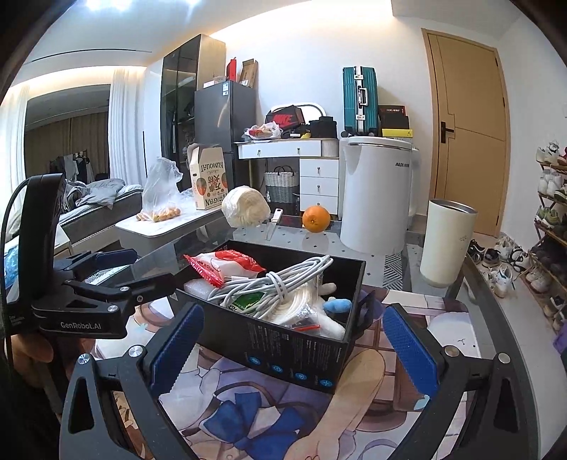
Question: Which is closer: the blue-and-white plush toy at <337, 304>, the spot at <298, 363>?
A) the spot at <298, 363>
B) the blue-and-white plush toy at <337, 304>
Answer: A) the spot at <298, 363>

Question: Given the spot at <295, 289> and the white tumbler at <448, 241>, return the one closer to the camera.
A) the white tumbler at <448, 241>
B) the spot at <295, 289>
Answer: B) the spot at <295, 289>

Question: depth of the spot at <402, 121>
A) 0.92 metres
B) 1.41 metres
Answer: B) 1.41 metres

Question: Has the spot at <229, 166> got more than 4 metres of space between it and the camera?
A) Yes
B) No
Answer: B) No

Question: Estimate how far from the lens the spot at <456, 188> is.
A) 1.06 metres
B) 1.68 metres
C) 0.67 metres
Answer: B) 1.68 metres

Question: What depth does the camera see the spot at <292, 187> at?
A) 1.98 metres
B) 1.14 metres
C) 0.65 metres
Answer: A) 1.98 metres

Question: What's the z-distance of the spot at <320, 171> from the camera?
A) 3.68 metres
B) 1.76 metres
Answer: B) 1.76 metres

Question: what is distance between the blue-and-white plush toy at <337, 304> and the white tumbler at <448, 241>
A) 0.21 metres
B) 0.11 metres
C) 0.15 metres
Answer: A) 0.21 metres

